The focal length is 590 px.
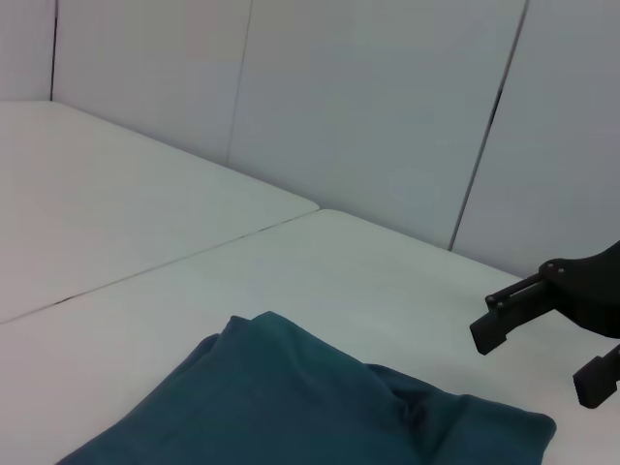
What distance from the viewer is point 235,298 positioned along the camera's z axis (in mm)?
535

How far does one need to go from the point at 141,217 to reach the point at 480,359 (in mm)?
391

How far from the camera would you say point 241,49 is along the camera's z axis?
904mm

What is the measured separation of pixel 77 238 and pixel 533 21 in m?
0.572

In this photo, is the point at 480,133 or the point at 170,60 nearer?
the point at 480,133

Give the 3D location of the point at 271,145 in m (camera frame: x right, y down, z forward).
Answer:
(-0.051, -0.141, 0.918)

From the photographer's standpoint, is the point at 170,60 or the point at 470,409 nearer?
the point at 470,409

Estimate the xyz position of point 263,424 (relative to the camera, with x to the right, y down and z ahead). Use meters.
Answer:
(-0.026, 0.121, 0.380)

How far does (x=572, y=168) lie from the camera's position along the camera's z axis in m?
0.724

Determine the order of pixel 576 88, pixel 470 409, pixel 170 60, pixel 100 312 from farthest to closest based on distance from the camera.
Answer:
pixel 170 60
pixel 576 88
pixel 100 312
pixel 470 409

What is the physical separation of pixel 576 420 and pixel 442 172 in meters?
0.405

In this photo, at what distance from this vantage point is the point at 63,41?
1054mm

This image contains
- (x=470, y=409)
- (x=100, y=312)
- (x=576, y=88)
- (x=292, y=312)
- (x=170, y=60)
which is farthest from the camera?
(x=170, y=60)

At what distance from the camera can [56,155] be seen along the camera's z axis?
81.0 centimetres

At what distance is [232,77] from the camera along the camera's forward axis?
92.1 centimetres

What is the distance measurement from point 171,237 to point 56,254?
12.5 cm

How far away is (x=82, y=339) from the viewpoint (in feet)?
1.403

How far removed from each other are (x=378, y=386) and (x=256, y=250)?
0.879 feet

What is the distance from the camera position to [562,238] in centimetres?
74.6

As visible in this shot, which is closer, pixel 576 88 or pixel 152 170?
pixel 576 88

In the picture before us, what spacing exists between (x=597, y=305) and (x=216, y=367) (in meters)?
0.254

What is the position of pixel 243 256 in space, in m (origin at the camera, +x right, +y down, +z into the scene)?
(-0.065, 0.021, 0.632)

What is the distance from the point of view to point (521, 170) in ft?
2.466
